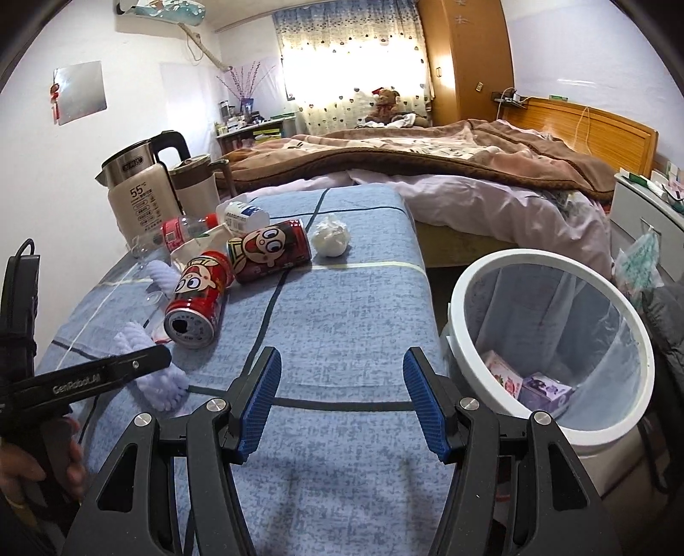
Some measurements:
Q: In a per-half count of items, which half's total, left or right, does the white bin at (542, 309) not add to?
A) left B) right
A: A
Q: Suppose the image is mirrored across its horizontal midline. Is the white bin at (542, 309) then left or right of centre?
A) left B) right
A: B
